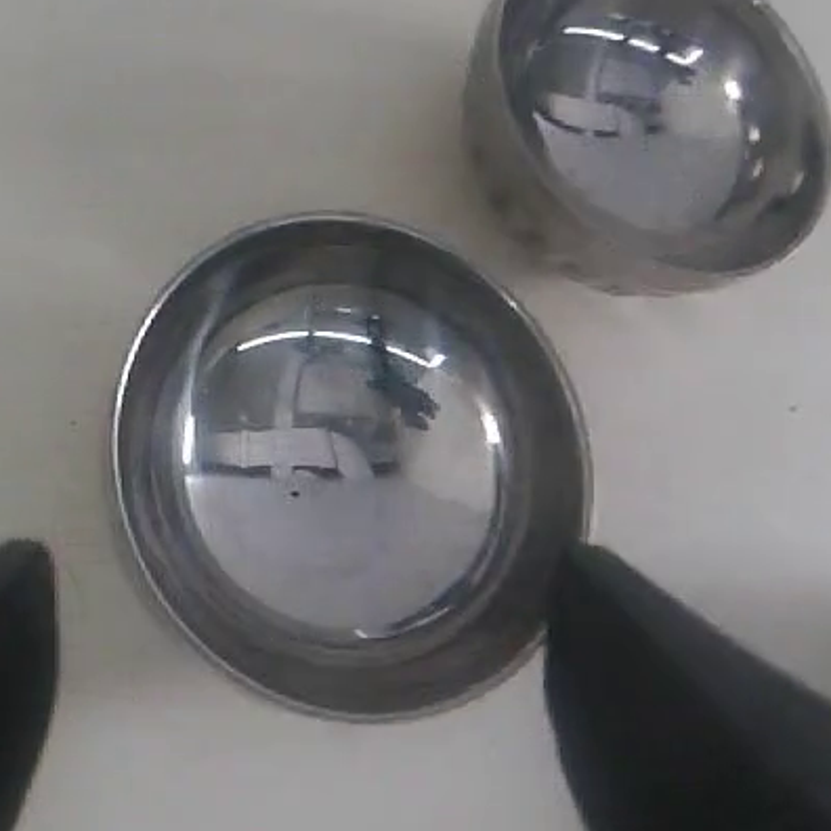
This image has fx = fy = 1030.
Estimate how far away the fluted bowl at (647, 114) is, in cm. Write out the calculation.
Physical size ≈ 13.3 cm
Opposite edges: (464, 113), (827, 113)
Size in the image = 827 − 464 = 363 px
Distance from the camera = focal length × physical size / size in the image = 1030 × 13.3 / 363 = 37.7 cm
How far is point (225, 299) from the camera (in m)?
0.287
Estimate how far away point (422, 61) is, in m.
0.408
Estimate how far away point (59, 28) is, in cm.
36.1
